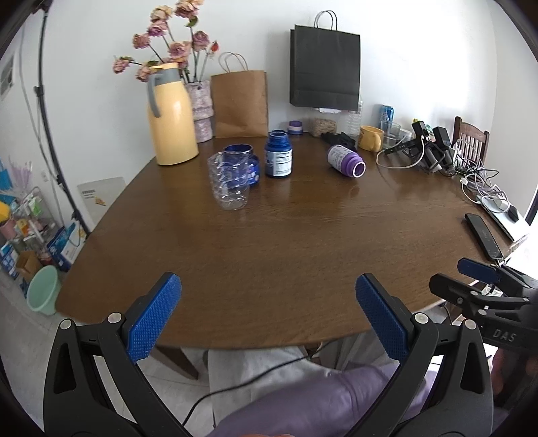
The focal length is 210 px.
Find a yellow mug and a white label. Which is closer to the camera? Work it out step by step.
Yellow mug: pixel (370, 137), depth ≈ 62.6 cm
White label: pixel (277, 161), depth ≈ 45.0 cm
Depths: 45.0 < 62.6
Closer: white label
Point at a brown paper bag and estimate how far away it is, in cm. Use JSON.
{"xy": [239, 93], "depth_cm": 66.9}
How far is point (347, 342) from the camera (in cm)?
34.0
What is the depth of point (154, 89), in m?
0.40
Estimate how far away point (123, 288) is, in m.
0.23
